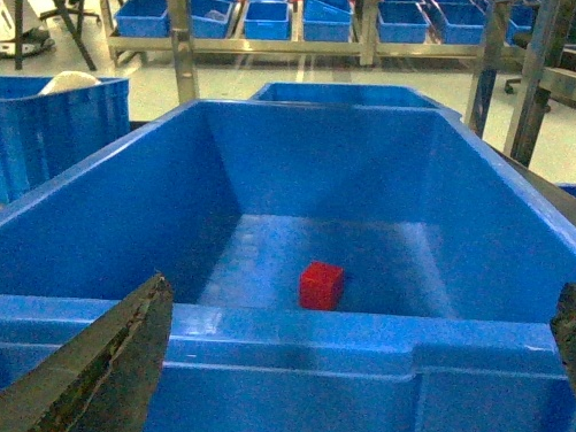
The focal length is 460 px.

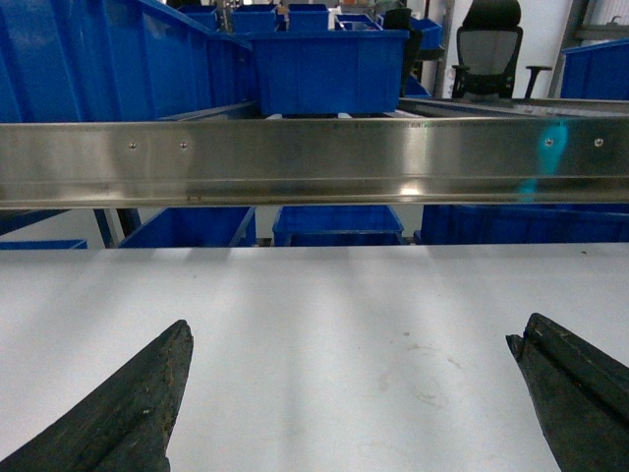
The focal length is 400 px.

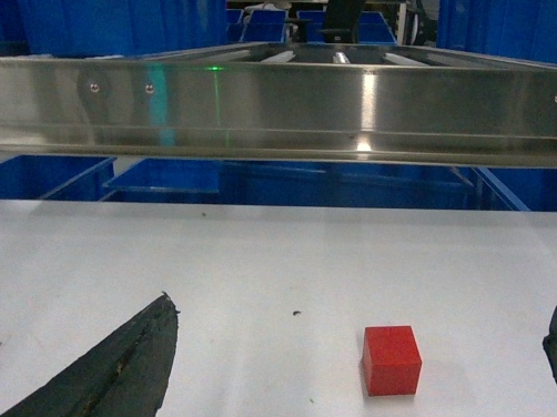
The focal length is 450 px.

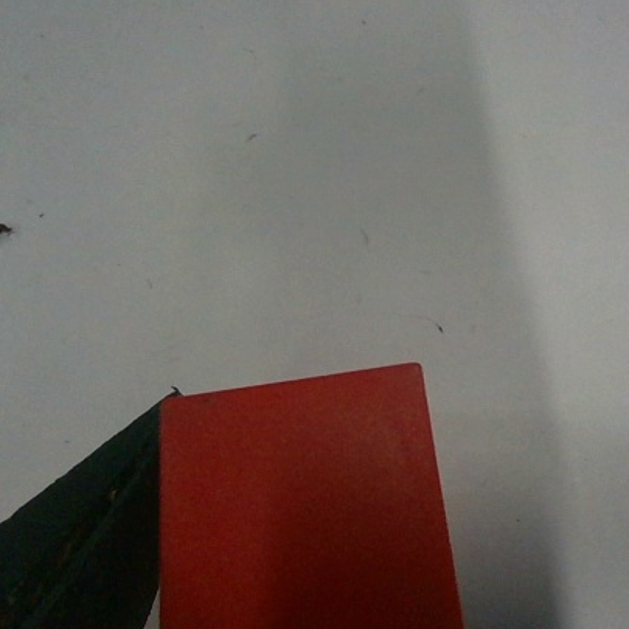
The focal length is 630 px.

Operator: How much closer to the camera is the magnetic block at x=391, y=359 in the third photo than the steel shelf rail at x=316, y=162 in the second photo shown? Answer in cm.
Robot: 15.0
